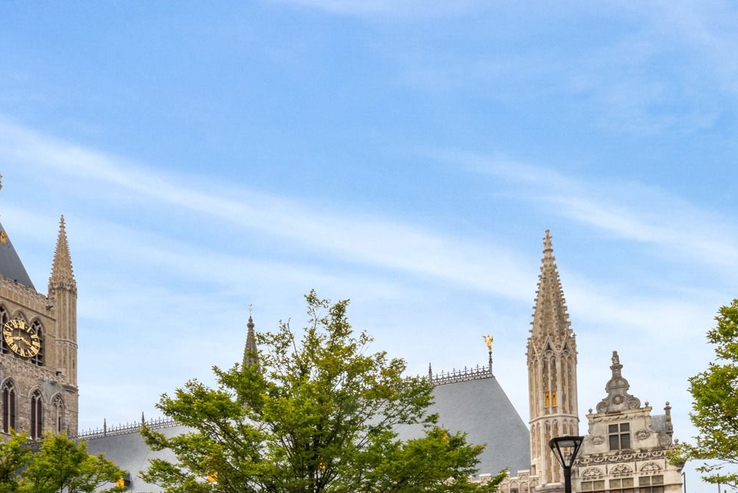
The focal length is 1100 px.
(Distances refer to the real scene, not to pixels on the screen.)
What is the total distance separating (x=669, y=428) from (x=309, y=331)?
133 ft

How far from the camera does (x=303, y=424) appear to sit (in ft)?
70.8

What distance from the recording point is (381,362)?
2331cm

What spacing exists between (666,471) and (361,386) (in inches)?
1540

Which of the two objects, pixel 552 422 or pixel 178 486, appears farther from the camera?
pixel 552 422

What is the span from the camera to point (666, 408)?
198 feet

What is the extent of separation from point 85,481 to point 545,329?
123 ft

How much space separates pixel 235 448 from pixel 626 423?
41397 mm

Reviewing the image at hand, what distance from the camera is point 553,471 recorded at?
6087cm

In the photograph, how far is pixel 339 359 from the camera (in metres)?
22.9

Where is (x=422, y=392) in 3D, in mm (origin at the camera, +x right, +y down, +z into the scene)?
(1152, 3144, 23595)

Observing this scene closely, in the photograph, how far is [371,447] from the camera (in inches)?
858

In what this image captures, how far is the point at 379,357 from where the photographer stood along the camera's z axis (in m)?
23.3

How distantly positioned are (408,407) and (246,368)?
12.2ft

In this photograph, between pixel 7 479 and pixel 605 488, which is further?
pixel 605 488

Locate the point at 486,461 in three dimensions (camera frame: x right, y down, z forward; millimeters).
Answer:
(6988, 12804, 65161)

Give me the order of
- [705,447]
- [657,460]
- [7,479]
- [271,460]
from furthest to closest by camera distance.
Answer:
[657,460]
[7,479]
[271,460]
[705,447]

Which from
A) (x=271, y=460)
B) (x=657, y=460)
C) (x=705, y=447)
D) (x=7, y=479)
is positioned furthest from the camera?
(x=657, y=460)

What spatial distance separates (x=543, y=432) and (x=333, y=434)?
40.5 metres

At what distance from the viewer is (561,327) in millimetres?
62540

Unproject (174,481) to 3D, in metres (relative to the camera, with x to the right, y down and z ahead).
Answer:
(-4.11, 4.96, 22.96)

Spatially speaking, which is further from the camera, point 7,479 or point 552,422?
point 552,422

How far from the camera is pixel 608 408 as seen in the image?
199 feet
